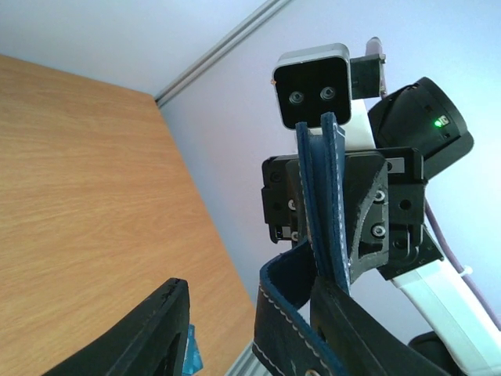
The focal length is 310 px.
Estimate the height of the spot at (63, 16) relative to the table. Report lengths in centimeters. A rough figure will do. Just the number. 12
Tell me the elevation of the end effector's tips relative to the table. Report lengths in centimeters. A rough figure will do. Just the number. 40
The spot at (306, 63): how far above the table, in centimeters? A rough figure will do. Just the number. 44
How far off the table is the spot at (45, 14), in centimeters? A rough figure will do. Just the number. 11
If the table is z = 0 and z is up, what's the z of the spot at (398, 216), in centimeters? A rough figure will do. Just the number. 44
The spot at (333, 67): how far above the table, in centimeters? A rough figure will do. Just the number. 45
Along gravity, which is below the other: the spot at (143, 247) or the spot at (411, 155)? spot at (143, 247)
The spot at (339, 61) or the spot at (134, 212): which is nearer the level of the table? spot at (134, 212)
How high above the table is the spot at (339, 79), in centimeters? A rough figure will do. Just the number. 45
